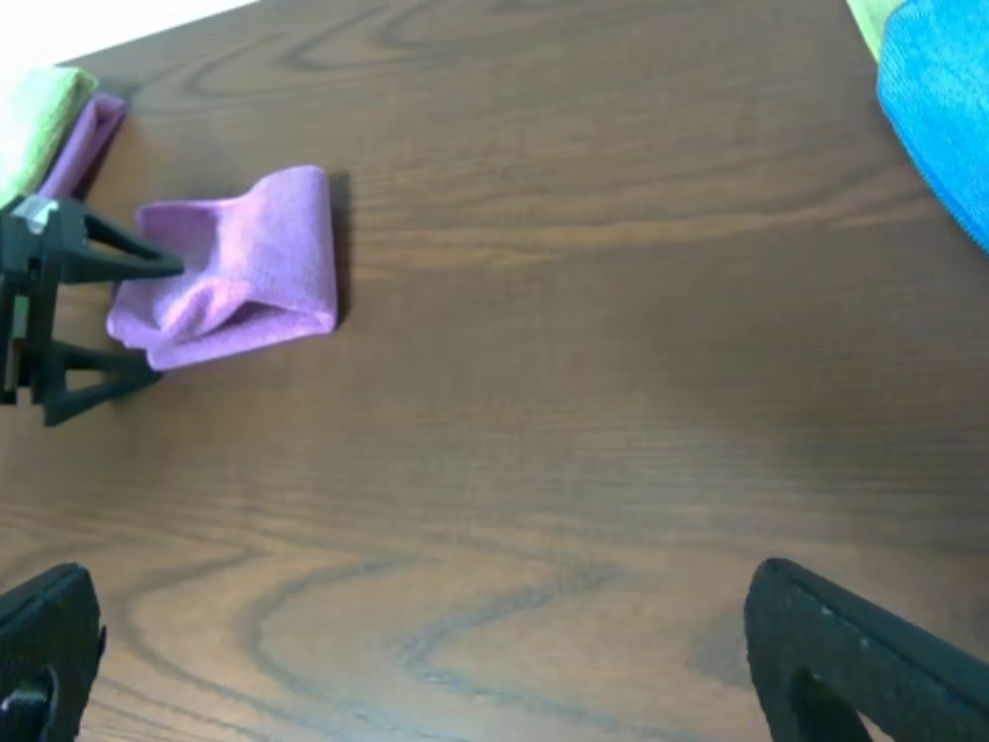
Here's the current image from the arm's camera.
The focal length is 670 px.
In this image, the blue cloth near <979, 54> sits on the gripper's right.
For the jaws to point directly at the blue cloth near <979, 54>, the camera frame direction is up.
To grasp the purple terry cloth near <250, 297>, the jaws have to slide left.
From the viewpoint of this photo, the blue cloth near <979, 54> is 33.2 cm away.
Relative to the camera, the purple terry cloth near <250, 297> sits at a depth of 40.4 cm.
